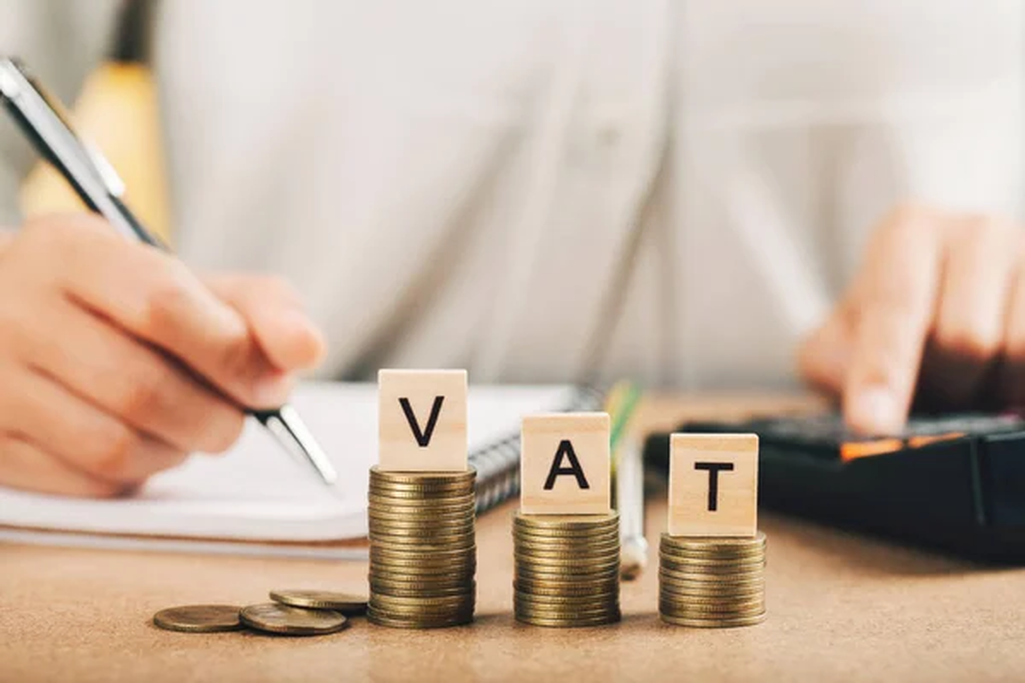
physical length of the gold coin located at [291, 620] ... 21 millimetres
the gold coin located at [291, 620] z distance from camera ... 338 millimetres
